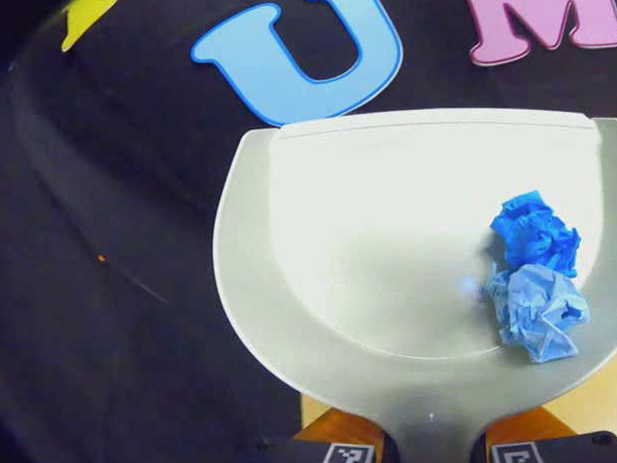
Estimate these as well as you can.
Prompt: Now find how far point column 603, row 233 is from the white dustpan located at column 350, row 221.
Response: approx. 123 mm

Prompt: Would you say point column 289, row 217 or point column 400, row 263 is farther from the camera?
Response: point column 289, row 217

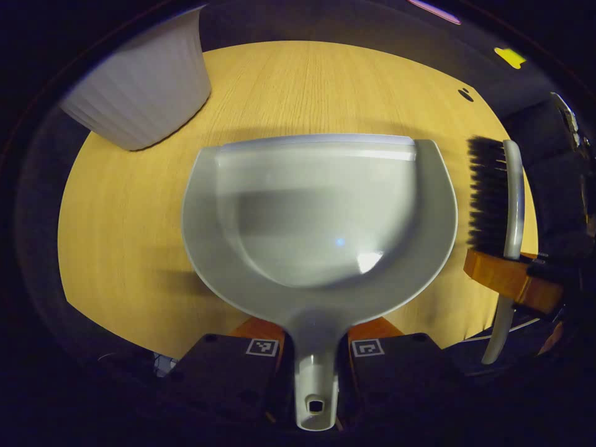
Prompt: Now find how far point column 254, row 194 is from the grey dustpan located at column 318, row 217.
Response: approx. 54 mm

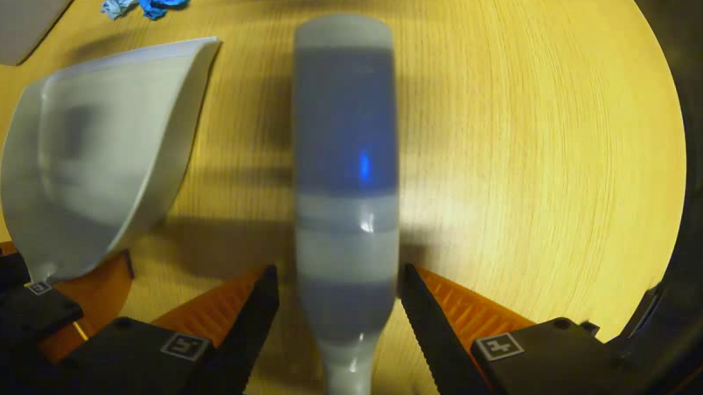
Prompt: Now find how far point column 336, row 148 is from the broom located at column 345, row 180.
Response: approx. 13 mm

